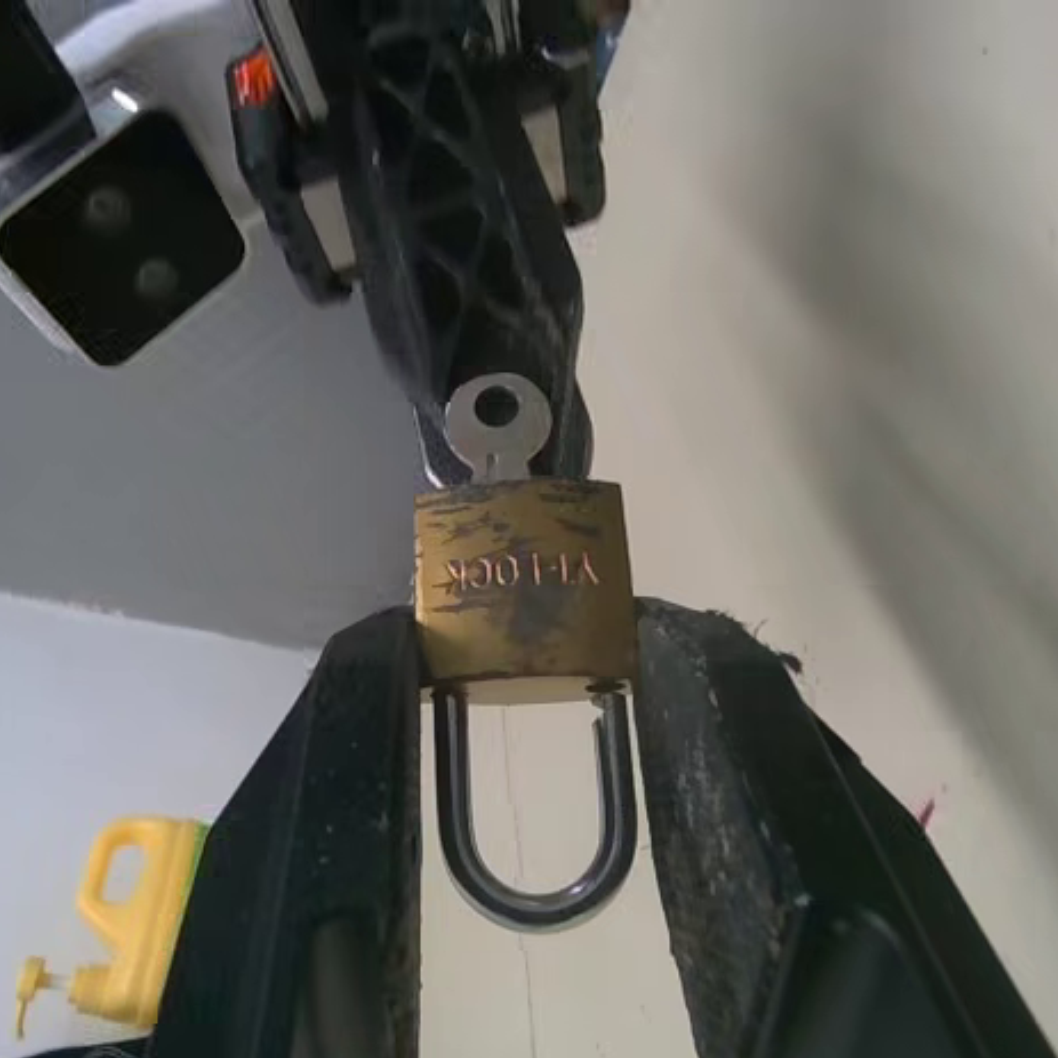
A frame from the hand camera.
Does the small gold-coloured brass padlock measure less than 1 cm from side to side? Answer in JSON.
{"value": false}
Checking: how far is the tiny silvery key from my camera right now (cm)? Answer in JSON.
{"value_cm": 11.5}
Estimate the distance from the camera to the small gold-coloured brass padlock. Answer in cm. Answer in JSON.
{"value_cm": 9.6}
